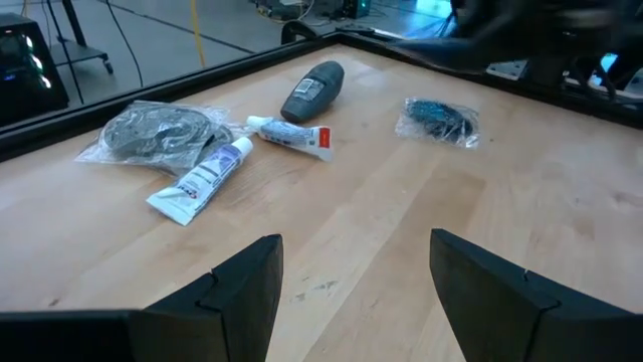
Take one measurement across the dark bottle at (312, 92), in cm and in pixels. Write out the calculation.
Real size: about 4.6 cm
Opposite edges: (299, 81), (328, 105)
Size in the image = sqrt((328 - 299)^2 + (105 - 81)^2) = 38 px
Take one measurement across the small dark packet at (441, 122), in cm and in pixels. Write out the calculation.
Real size: about 9.6 cm
Opposite edges: (400, 115), (478, 129)
Size in the image = sqrt((478 - 400)^2 + (129 - 115)^2) = 79 px
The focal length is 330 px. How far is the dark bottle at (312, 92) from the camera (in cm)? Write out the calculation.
Distance = focal length * real size / size in the image = 330 * 4.6 / 38 = 39.9 cm
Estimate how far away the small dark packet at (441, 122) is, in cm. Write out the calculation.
Distance = focal length * real size / size in the image = 330 * 9.6 / 79 = 40.1 cm
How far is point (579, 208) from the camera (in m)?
0.300
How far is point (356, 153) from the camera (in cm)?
34.0
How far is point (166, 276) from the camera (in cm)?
20.9
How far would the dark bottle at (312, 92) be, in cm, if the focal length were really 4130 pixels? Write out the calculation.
Distance = focal length * real size / size in the image = 4130 * 4.6 / 38 = 499.9 cm
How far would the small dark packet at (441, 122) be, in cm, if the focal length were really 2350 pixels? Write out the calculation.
Distance = focal length * real size / size in the image = 2350 * 9.6 / 79 = 285.6 cm
